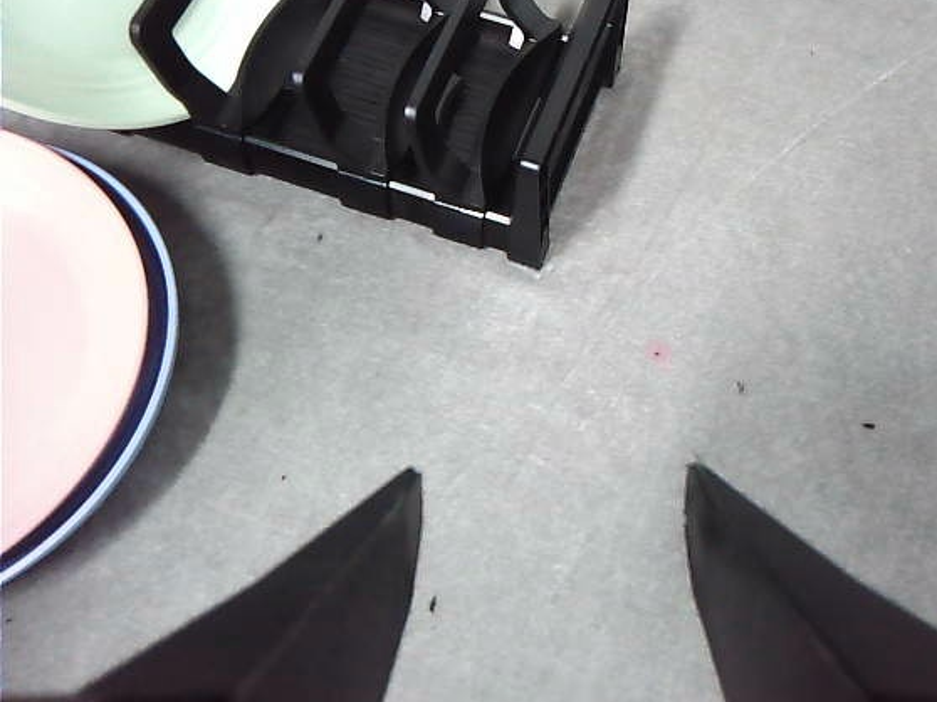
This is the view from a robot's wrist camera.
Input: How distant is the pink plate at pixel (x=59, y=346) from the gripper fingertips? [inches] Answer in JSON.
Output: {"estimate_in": 11.2}
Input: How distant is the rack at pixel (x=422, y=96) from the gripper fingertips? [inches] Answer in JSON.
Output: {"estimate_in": 7.5}
